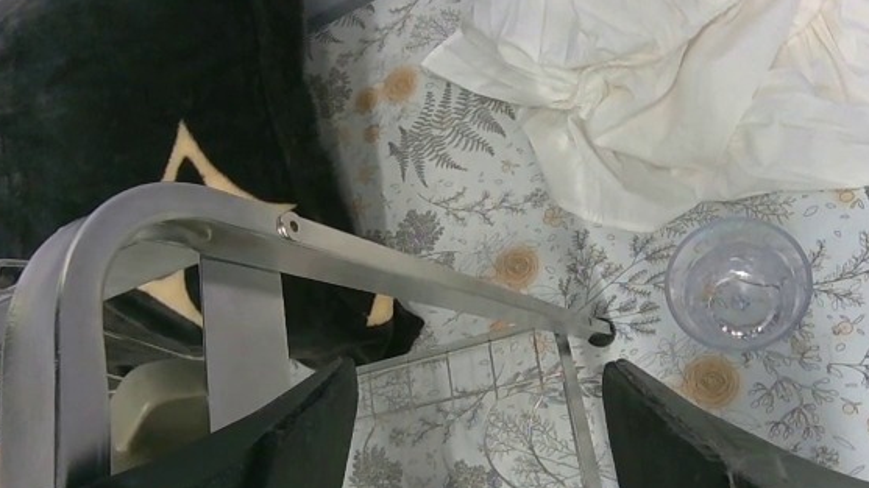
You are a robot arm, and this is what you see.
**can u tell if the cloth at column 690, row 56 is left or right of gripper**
right

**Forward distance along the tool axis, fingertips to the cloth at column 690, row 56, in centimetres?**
32.0 centimetres

